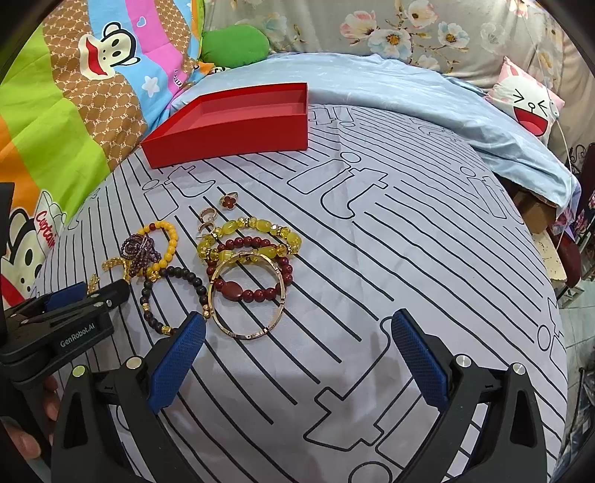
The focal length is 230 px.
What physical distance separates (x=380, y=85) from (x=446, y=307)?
1.833 ft

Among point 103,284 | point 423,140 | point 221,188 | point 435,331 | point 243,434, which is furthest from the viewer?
point 423,140

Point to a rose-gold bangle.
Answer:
[247,336]

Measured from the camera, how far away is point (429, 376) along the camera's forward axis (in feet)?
0.220

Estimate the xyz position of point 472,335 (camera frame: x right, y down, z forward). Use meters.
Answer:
(0.125, 0.061, 0.122)

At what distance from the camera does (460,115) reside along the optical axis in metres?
0.359

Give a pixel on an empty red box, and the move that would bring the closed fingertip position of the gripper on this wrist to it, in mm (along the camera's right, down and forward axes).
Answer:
(230, 138), offset (-86, -177, 128)

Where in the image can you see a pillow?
[527,108]

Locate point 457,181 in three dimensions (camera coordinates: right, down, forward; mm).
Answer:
(200, -86, 230)

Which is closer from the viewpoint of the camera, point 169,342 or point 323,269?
point 169,342

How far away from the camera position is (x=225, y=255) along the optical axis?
0.552ft

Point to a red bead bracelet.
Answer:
[253, 295]

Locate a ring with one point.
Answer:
[227, 201]

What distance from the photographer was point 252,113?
385 millimetres

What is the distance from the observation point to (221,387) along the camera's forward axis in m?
0.116

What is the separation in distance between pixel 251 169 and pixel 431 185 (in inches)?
8.18

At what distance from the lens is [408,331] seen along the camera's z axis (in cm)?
9.2

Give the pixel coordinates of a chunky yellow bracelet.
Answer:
[260, 225]

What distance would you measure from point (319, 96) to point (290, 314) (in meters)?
0.443

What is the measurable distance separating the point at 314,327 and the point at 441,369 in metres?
0.088

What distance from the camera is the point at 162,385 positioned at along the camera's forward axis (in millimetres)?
62

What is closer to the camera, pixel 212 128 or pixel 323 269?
pixel 323 269

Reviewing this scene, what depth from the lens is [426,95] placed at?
0.430 meters
